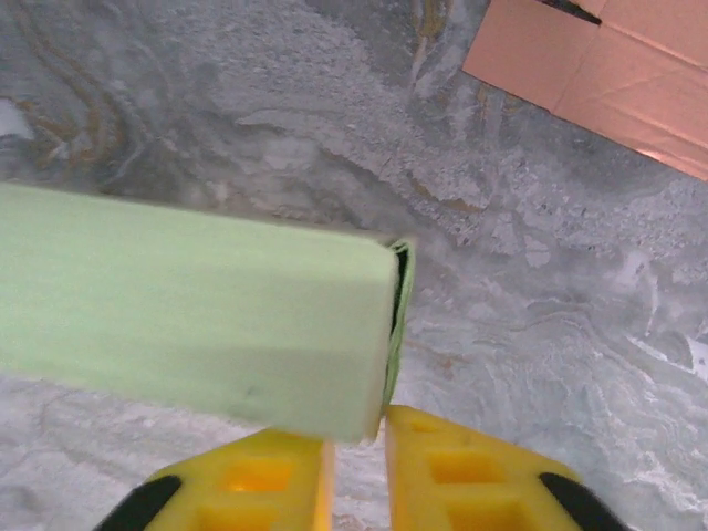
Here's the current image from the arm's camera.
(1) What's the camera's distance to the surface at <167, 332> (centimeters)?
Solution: Roughly 8.4 centimeters.
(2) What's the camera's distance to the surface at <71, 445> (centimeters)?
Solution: Roughly 24.1 centimeters.
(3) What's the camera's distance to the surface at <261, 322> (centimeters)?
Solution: Roughly 8.4 centimeters.
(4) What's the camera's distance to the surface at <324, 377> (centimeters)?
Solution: Roughly 7.9 centimeters.
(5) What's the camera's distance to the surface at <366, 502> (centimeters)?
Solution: Roughly 24.3 centimeters.
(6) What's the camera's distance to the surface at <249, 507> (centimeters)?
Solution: Roughly 5.9 centimeters.
